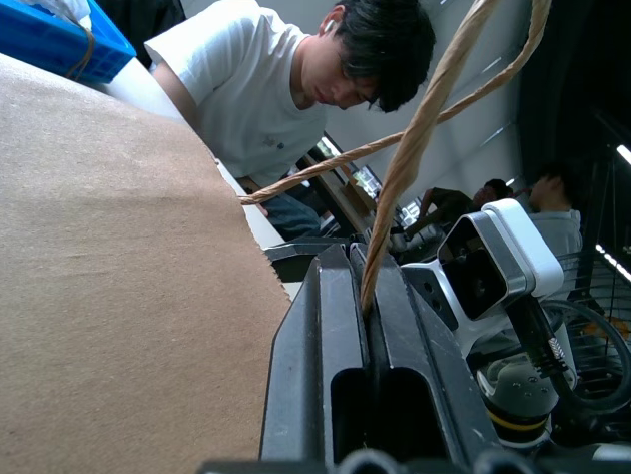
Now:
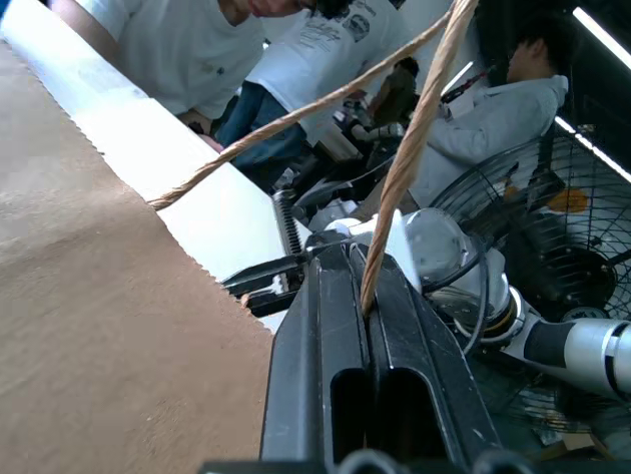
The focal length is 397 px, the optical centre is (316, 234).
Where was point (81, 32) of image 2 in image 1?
[171, 95]
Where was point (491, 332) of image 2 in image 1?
[520, 437]
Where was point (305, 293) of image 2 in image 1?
on the gripper
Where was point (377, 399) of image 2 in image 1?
on the gripper
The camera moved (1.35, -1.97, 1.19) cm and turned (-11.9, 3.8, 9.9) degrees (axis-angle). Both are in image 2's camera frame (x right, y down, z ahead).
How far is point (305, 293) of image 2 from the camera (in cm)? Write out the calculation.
Match in image 1: it moves with the camera, so can't triangulate
Depth by eye ≈ 7.5 cm
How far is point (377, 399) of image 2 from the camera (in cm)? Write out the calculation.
Match in image 1: it moves with the camera, so can't triangulate
Depth by eye ≈ 6.2 cm
